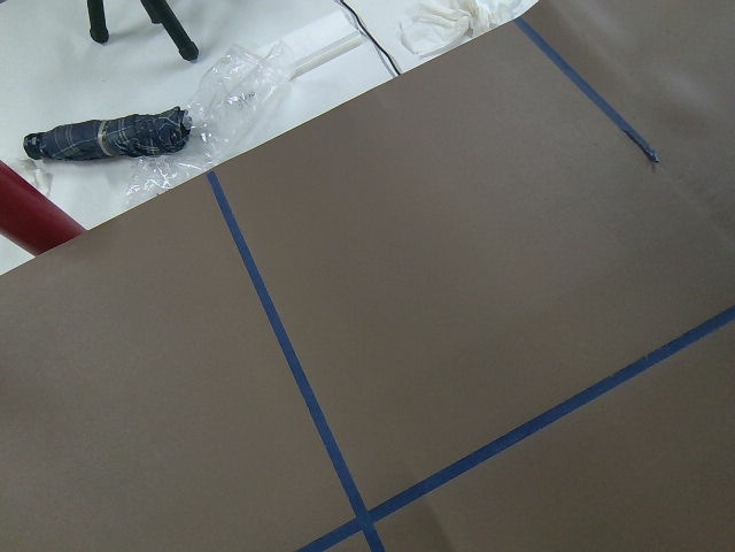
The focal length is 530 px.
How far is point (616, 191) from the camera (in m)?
0.511
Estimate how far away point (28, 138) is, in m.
0.757
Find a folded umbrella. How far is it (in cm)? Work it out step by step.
Pixel: (110, 136)
Opposite edges: (105, 120), (111, 157)
Span in pixels = sqrt((111 - 105)^2 + (157 - 120)^2) = 37 px
True span ≈ 5.1 cm
Depth = focal length * true span / span in pixels = 530 * 5.1 / 37 = 73.1 cm
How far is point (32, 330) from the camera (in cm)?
54.4
